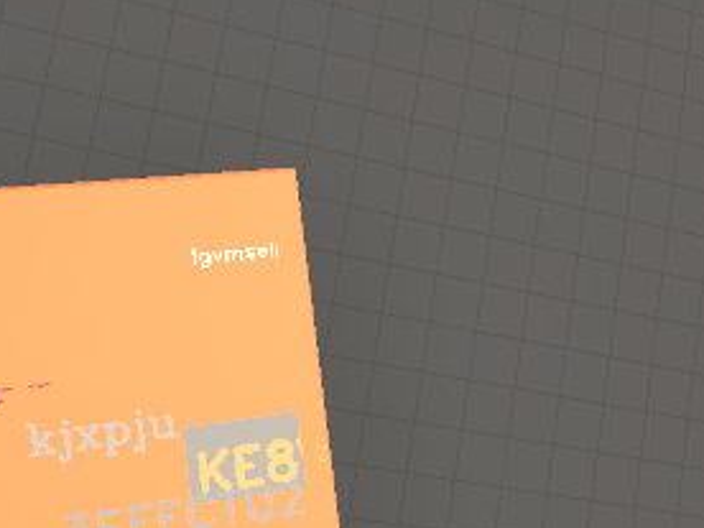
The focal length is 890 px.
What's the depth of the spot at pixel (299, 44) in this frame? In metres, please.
Roughly 0.184m
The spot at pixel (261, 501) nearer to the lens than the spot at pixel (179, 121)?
Yes
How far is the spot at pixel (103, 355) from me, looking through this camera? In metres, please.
Roughly 0.132m
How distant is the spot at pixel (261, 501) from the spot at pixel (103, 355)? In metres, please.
Roughly 0.032m
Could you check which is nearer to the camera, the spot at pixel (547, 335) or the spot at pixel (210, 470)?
The spot at pixel (210, 470)
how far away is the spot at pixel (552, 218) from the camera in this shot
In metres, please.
Roughly 0.191m
